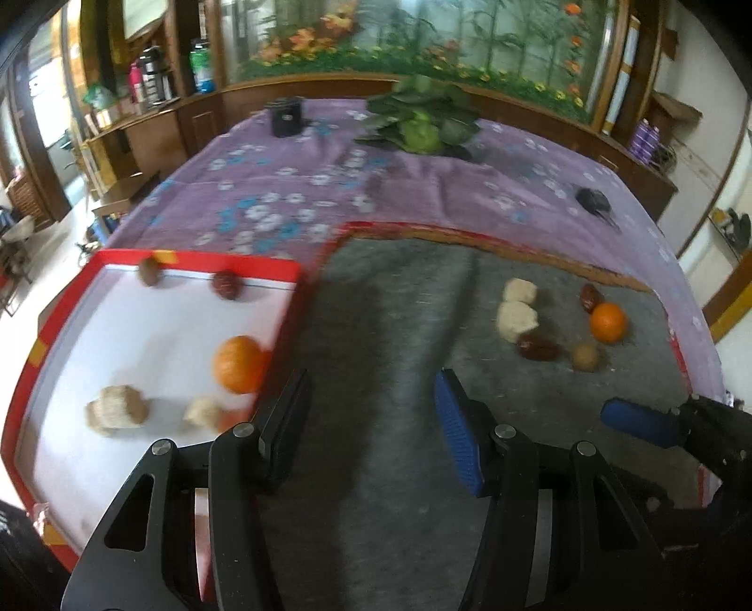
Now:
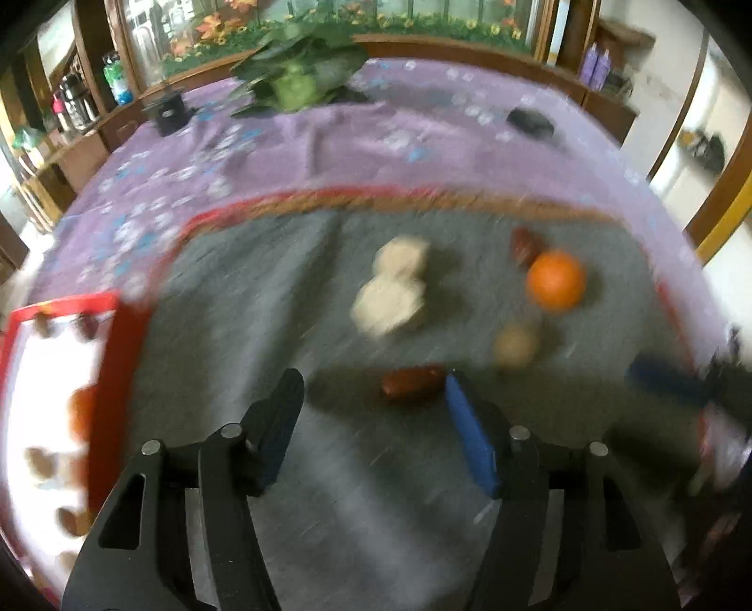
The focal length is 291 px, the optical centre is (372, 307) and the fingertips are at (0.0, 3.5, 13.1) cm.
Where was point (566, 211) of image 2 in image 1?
[615, 275]
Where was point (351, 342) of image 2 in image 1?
[493, 339]
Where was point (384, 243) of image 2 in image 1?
[507, 278]
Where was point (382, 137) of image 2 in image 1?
[493, 196]
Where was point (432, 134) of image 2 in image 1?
[528, 202]
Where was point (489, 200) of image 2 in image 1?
[567, 261]
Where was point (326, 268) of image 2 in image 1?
[472, 286]
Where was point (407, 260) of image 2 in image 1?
[525, 293]
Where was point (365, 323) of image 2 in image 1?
[502, 328]
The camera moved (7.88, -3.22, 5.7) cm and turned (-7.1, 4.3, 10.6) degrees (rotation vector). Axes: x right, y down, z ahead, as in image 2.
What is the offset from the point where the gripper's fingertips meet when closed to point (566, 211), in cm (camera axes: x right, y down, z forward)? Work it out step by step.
Match in image 1: (615, 275)
Lens distortion: too large to triangulate
Depth by eye ≈ 18.1 cm
Right of the camera ≈ 15.1 cm
Down from the camera ≈ -7.5 cm
Offset = (right, down, depth) - fingertips = (15.1, -7.5, 18.1) - (0.0, 3.5, 13.1) = (15.1, -11.0, 5.0) cm
Would closing now pinch that exact spot? no
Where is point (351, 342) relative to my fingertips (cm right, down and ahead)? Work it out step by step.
Match in image 1: (493, 339)
Lens distortion: too large to triangulate
Depth by eye ≈ 13.8 cm
Right of the camera = (x - centre x) · depth / focal length = (351 - 372) · 13.8 / 291 = -1.0 cm
Down from the camera = (y - centre y) · depth / focal length = (342 - 307) · 13.8 / 291 = 1.7 cm
Offset = (right, down, depth) - fingertips = (-1.0, 1.7, 13.8) - (0.0, 3.5, 13.1) = (-1.0, -1.8, 0.7) cm
Would closing now pinch that exact spot? maybe
